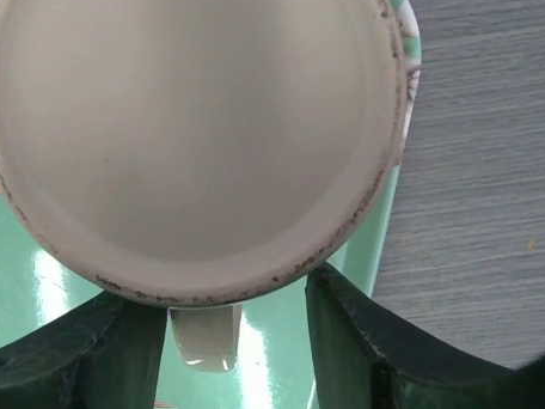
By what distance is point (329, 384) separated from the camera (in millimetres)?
112

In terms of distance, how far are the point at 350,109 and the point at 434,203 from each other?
151 mm

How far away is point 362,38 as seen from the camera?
9.0 centimetres

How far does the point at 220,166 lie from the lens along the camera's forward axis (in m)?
0.09

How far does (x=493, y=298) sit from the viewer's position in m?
0.23

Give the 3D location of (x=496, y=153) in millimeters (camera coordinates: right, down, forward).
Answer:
(96, -22, 227)

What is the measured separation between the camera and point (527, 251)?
233 mm

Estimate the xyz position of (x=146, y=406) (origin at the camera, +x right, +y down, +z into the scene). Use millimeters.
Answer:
(-30, 48, 120)

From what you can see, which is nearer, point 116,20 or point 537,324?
point 116,20

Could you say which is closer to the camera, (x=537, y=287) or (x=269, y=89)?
(x=269, y=89)

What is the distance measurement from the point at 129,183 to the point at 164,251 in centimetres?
1.4

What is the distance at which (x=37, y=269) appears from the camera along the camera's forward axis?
23.0 centimetres

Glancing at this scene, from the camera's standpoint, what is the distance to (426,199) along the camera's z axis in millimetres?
230

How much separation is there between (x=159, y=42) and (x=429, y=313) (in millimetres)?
188

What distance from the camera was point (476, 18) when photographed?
221 millimetres

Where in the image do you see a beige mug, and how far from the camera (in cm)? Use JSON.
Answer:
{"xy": [188, 96], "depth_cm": 9.2}
